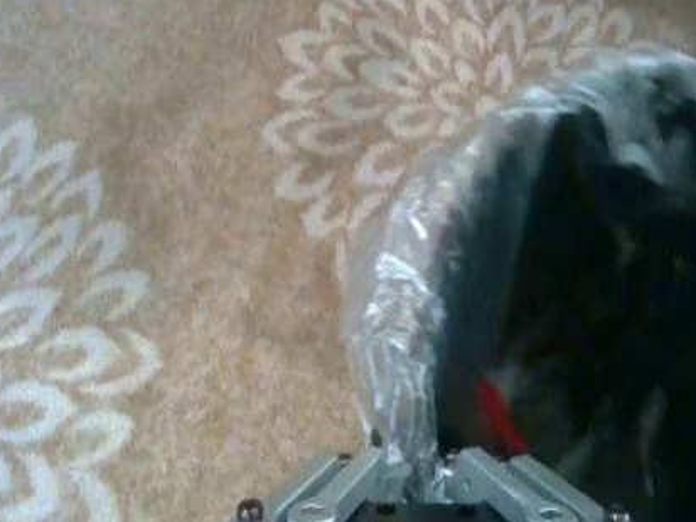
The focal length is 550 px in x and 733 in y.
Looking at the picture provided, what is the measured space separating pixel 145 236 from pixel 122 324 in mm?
64

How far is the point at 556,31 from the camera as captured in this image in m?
0.587

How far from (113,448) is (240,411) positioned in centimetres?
9.0

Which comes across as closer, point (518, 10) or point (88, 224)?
point (88, 224)

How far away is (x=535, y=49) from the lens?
574mm

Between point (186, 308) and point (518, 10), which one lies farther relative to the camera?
point (518, 10)

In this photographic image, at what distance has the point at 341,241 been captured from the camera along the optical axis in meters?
0.479

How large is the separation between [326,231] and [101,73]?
0.871ft

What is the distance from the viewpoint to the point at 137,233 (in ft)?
1.568

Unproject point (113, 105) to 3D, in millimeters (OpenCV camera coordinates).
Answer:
(-224, -113, 537)

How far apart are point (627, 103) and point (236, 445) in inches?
12.32

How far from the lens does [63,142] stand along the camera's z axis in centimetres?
51.8

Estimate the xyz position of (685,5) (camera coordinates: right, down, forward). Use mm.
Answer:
(396, -225, 605)

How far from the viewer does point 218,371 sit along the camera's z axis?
42.6 cm

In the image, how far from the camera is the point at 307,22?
23.12 inches

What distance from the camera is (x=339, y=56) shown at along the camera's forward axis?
0.568m

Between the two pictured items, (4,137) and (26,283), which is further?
(4,137)
